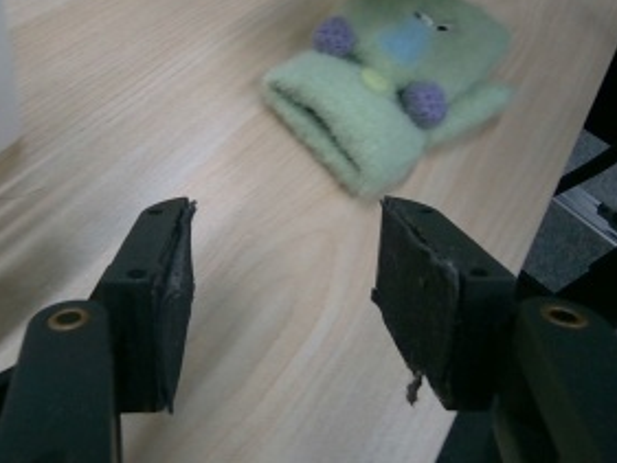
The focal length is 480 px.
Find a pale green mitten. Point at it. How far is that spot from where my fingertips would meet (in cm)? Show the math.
Where the fingertips would meet: pixel (291, 231), depth ~ 11.4 cm
Pale green mitten: pixel (374, 95), depth ~ 16.6 cm
Ahead = object depth - fingertip depth = 16.6 - 11.4 = 5.2 cm
Right of the fingertips ~ 3.3 cm
Down from the fingertips ~ -4.4 cm
Distance = sqrt(ahead**2 + right**2 + down**2) = sqrt(5.2**2 + 3.3**2 + (-4.4)**2) = 7.6 cm
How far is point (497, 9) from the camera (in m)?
0.257
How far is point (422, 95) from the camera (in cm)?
17.0
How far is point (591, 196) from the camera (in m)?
1.070
